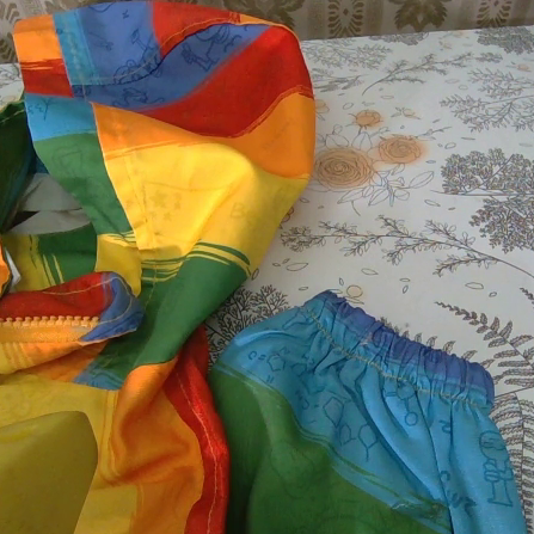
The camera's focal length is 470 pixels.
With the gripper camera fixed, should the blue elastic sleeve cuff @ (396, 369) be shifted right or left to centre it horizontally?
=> Left
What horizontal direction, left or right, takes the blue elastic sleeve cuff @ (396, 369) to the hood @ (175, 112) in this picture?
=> Left
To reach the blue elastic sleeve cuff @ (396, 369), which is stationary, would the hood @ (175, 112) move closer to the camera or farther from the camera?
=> Closer
